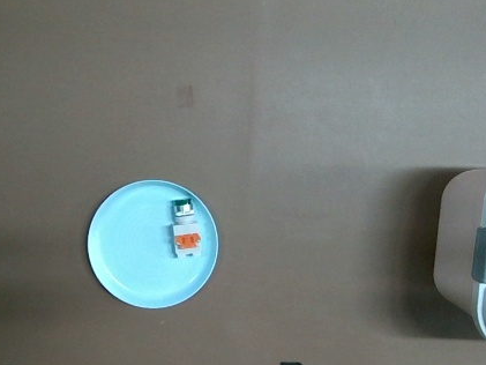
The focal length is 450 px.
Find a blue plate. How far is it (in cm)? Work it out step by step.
Location: (134, 262)
Endpoints: (88, 244), (217, 244)
Size in the image = 217 - 88 = 129 px
Real size ≈ 18.4 cm
Depth = focal length × real size / size in the image = 450 × 18.4 / 129 = 64.2 cm
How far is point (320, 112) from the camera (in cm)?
63.7
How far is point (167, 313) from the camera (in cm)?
66.0
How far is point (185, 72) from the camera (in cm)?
62.8
